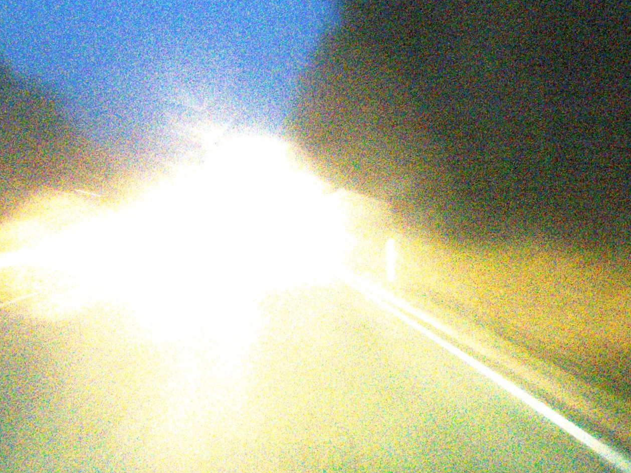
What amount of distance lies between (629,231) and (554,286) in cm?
177

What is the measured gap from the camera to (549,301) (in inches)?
514

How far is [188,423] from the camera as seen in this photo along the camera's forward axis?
6402mm

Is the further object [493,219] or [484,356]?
[493,219]

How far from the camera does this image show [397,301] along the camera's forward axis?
16.0 m

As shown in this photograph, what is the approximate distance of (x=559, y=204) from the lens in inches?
721

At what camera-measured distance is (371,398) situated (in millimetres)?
7146

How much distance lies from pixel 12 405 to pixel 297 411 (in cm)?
236

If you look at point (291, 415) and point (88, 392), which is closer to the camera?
point (291, 415)

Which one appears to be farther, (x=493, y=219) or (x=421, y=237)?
(x=421, y=237)

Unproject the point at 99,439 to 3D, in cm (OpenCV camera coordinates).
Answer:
(-152, 136, 572)

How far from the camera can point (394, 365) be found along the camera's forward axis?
885 cm

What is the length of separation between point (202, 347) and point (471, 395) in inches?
149

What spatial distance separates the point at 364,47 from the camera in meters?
38.9

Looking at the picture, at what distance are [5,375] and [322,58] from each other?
33394mm

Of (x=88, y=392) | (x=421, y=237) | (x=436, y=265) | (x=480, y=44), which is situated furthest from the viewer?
(x=421, y=237)

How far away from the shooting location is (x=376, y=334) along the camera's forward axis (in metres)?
11.2

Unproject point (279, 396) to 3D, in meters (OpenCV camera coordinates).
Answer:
(-0.32, 1.35, 7.21)

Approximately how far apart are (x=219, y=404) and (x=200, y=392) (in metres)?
0.47

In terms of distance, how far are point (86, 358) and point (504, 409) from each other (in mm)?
4533

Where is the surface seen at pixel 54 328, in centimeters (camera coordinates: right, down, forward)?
(-358, 120, 1109)

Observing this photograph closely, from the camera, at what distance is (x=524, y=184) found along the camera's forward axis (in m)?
20.4

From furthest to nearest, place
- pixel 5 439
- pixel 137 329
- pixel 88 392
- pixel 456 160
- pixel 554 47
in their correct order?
1. pixel 456 160
2. pixel 554 47
3. pixel 137 329
4. pixel 88 392
5. pixel 5 439
